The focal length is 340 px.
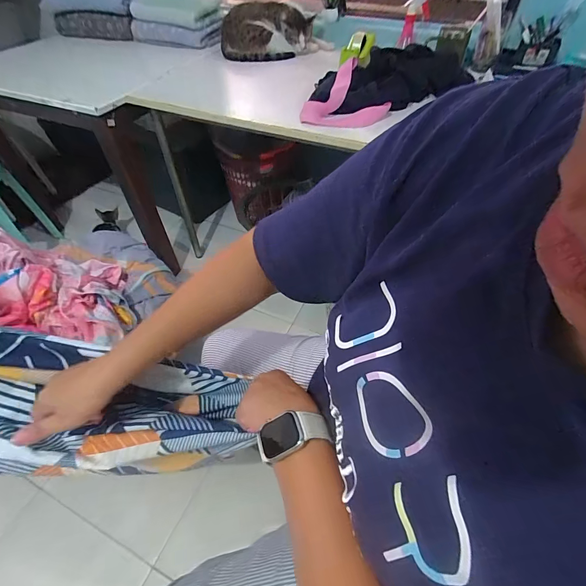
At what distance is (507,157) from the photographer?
0.19m

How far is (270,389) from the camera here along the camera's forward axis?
39.3 cm

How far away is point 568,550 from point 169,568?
3.109 feet

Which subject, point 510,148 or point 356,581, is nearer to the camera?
point 510,148

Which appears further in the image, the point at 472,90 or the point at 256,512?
the point at 256,512

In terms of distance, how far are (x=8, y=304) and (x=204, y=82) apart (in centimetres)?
87.0

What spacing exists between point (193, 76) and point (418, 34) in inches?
30.69

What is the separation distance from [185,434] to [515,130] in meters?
0.43

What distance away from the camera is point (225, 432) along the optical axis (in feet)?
1.38

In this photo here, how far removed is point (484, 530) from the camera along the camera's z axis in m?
0.18

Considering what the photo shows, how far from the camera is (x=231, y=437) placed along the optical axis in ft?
1.38

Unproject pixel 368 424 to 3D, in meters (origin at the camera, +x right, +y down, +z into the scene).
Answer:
(0.061, 0.105, 0.273)

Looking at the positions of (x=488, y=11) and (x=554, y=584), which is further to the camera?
(x=488, y=11)

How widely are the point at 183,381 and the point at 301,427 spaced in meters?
0.21

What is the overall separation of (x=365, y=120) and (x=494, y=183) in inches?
29.17

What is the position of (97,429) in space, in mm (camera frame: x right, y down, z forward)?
(-252, 177, 441)

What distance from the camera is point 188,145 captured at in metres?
1.23

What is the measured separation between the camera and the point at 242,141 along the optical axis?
47.55 inches

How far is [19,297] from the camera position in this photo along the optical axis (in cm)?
77.1

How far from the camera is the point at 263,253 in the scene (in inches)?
15.21

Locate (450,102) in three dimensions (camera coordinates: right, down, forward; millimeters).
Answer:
(105, -127, 227)

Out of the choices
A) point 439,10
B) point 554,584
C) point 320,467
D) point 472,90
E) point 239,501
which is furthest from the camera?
point 439,10

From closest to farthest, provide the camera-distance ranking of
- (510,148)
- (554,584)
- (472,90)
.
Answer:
(554,584)
(510,148)
(472,90)
